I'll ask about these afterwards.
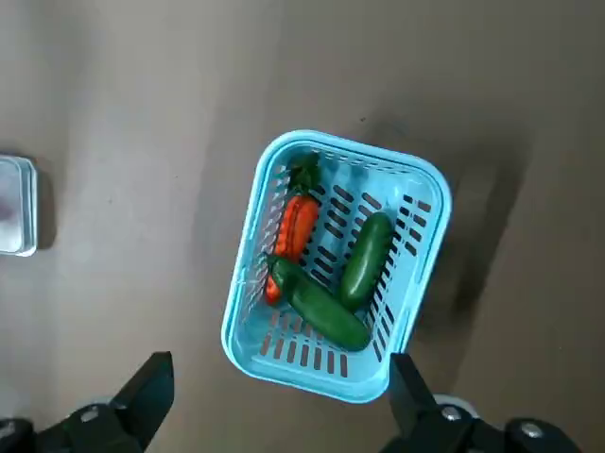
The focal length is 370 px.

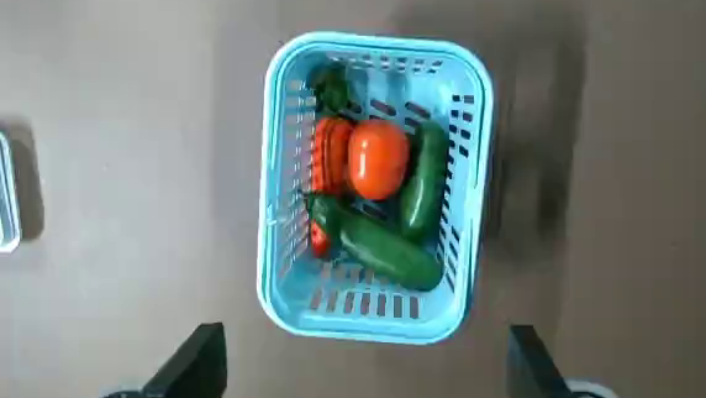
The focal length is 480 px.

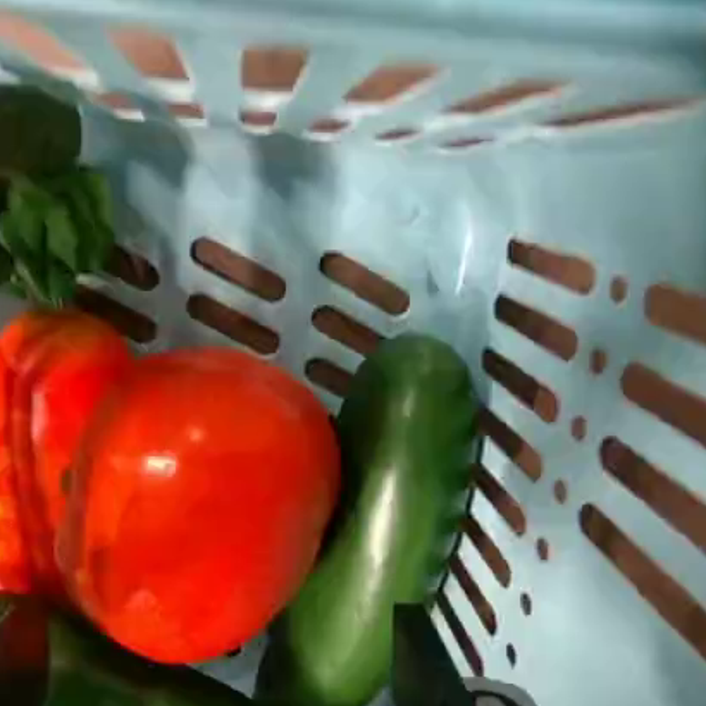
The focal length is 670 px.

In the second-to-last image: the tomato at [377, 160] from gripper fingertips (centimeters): 35.1
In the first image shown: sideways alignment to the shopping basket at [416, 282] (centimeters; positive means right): +12.7
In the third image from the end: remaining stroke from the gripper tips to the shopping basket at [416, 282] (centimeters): 22.9
